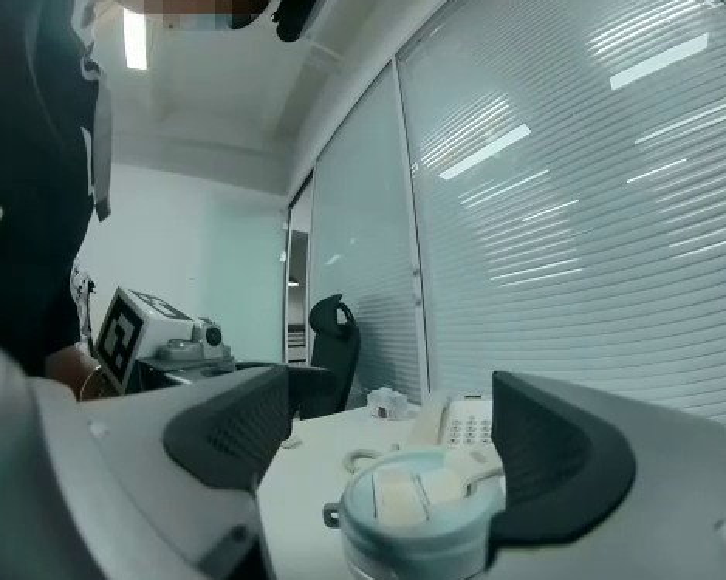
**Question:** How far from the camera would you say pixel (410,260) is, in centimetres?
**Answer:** I'd say 77.5 centimetres.

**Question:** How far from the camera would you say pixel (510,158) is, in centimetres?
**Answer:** I'd say 47.2 centimetres.

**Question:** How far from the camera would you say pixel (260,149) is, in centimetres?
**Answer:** I'd say 249.8 centimetres.

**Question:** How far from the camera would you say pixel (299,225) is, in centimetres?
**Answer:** I'd say 259.4 centimetres.

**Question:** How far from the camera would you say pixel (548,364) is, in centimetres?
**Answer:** I'd say 41.1 centimetres.

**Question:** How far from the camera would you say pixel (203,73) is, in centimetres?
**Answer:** I'd say 163.0 centimetres.

